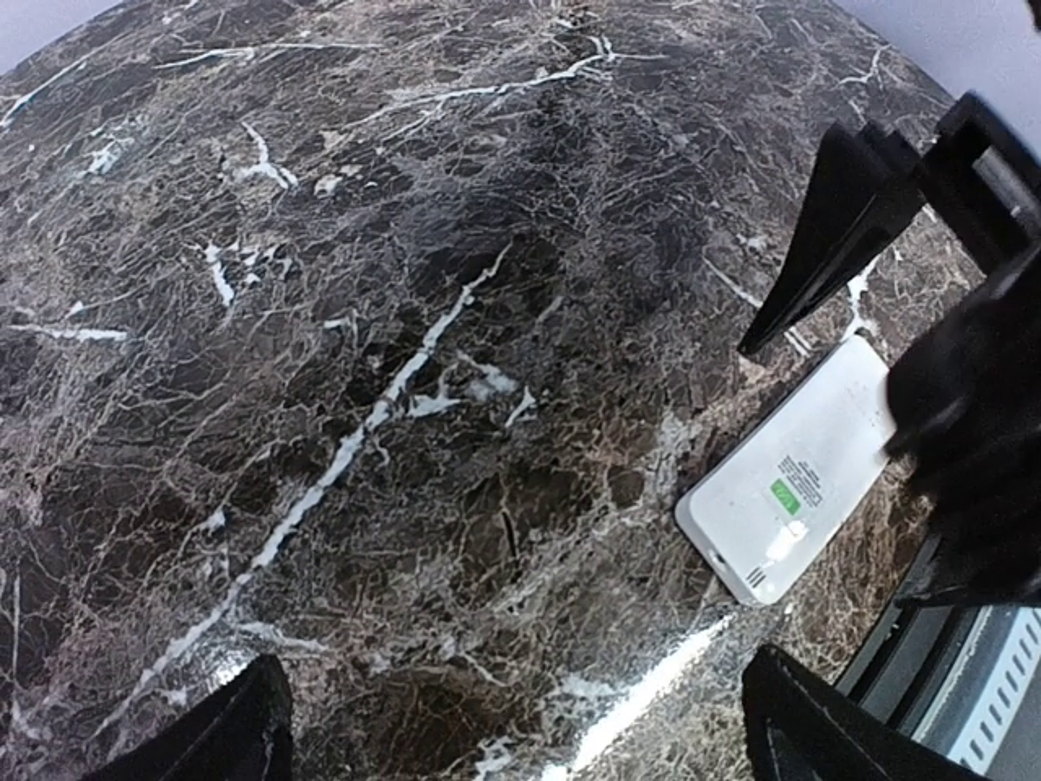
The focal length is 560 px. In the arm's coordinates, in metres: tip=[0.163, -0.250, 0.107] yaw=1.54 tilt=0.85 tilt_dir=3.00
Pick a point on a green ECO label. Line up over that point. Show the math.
Green ECO label: at (778, 488)
Spot straight below the gripper: (483, 660)
Error right in the picture ≈ 0.113 m
Error up in the picture ≈ 0.059 m
Picture right, in the arm's axes = (cos(yaw), sin(yaw)) = (cos(1.54), sin(1.54)) = (0.031, 1.000)
Picture up, in the arm's axes = (-sin(yaw), cos(yaw)) = (-1.000, 0.031)
Move = error right × picture right + error up × picture up = 0.113 × (0.031, 1.000) + 0.059 × (-1.000, 0.031) = (-0.055, 0.115) m
New position = tip + move = (0.163, -0.250) + (-0.055, 0.115) = (0.108, -0.135) m
Distance to move = √((-0.055)² + 0.115²) = 0.127 m
Already lined up (within 0.02 m)? 0.127 ≥ 0.02, so no
